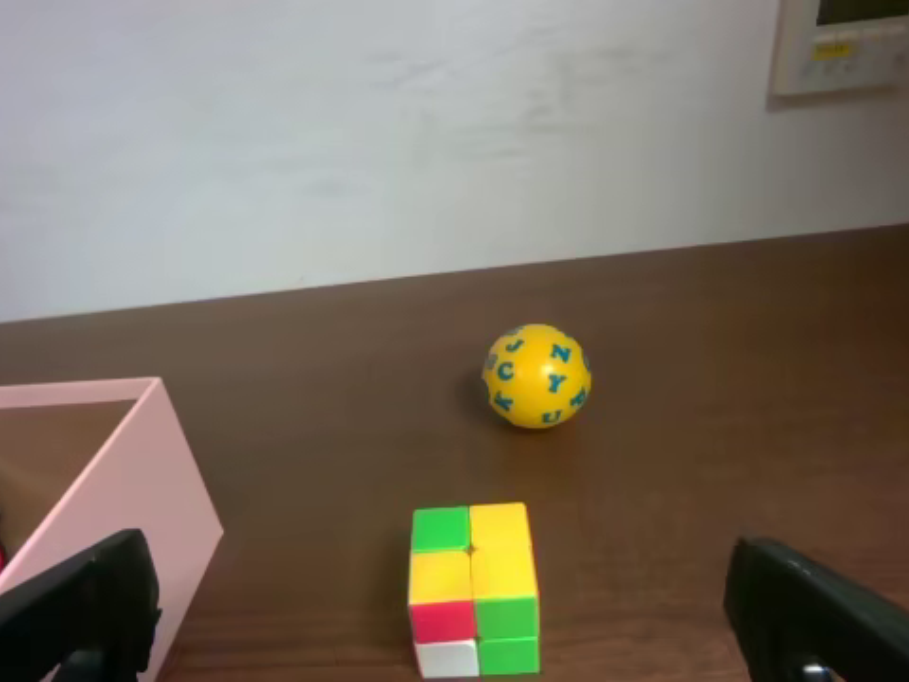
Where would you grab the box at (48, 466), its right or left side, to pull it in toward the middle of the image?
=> right
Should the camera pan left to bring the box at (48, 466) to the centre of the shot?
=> yes
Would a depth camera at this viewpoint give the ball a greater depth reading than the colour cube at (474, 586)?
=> yes
